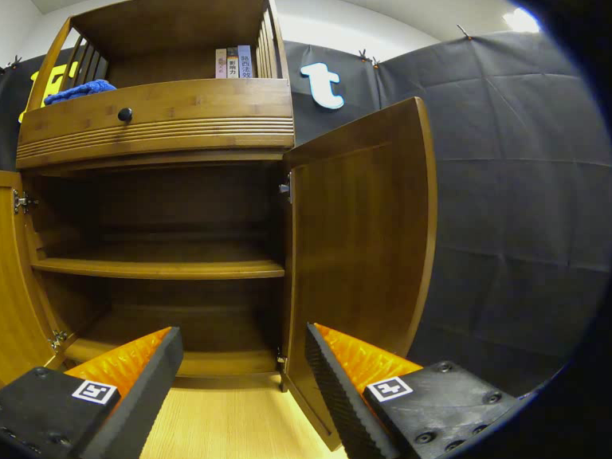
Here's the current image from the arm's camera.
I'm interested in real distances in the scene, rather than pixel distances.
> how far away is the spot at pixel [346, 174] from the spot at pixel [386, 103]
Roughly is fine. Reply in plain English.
My estimate is 119 cm.
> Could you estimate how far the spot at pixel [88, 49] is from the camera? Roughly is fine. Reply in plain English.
That's 37 cm.
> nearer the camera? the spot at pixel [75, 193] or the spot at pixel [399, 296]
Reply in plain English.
The spot at pixel [399, 296], it seems.
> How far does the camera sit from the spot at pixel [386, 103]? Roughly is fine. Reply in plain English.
116 cm, roughly.
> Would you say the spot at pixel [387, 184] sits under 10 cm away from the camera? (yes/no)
No.
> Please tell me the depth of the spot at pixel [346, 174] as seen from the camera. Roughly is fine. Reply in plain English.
That's 26 cm.
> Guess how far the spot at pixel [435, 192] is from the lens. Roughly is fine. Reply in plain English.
That's 17 cm.
